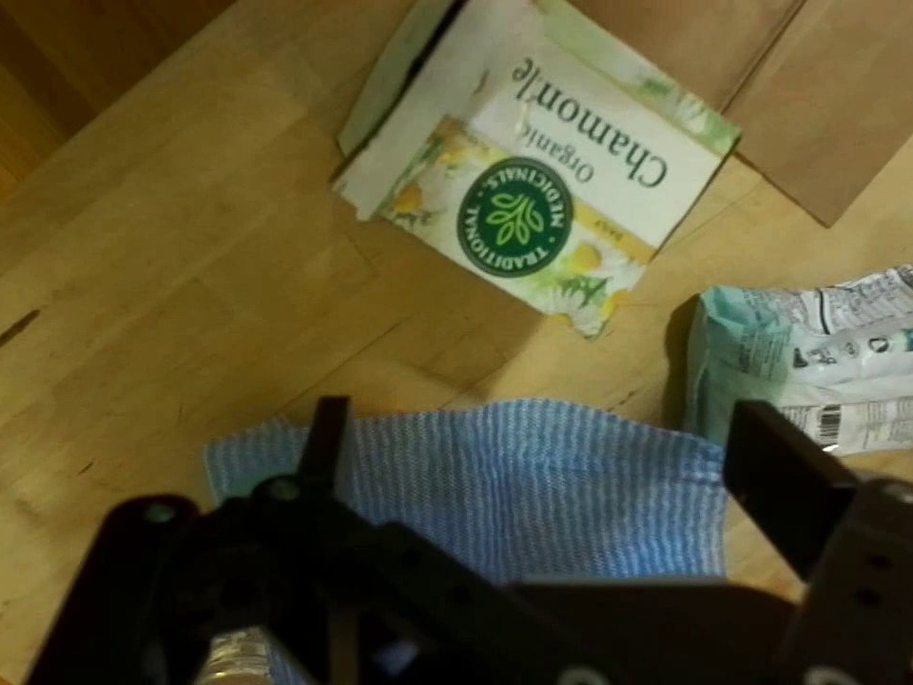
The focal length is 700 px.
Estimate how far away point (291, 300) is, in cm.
29.9
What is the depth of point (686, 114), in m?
0.179
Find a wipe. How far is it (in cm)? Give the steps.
Position in the image: (849, 350)
Edges: (839, 284), (856, 452)
Apparent size = sqrt((856 - 839)^2 + (452 - 284)^2) = 169 px
Physical size: about 7.5 cm
Distance = focal length * physical size / apparent size = 700 * 7.5 / 169 = 31.1 cm
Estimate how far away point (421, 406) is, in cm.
32.7
